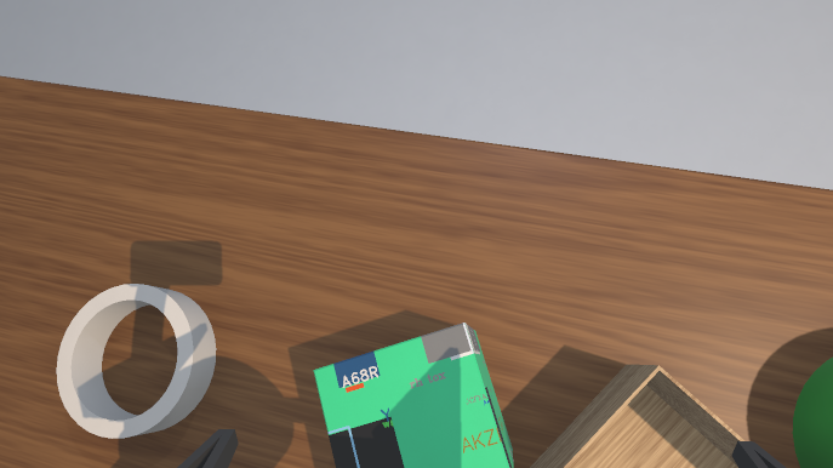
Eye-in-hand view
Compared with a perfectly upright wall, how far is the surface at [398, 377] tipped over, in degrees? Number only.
90
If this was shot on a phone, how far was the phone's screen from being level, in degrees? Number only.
19
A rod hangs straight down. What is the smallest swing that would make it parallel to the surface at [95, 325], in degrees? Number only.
1
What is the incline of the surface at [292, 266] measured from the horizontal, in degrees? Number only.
0
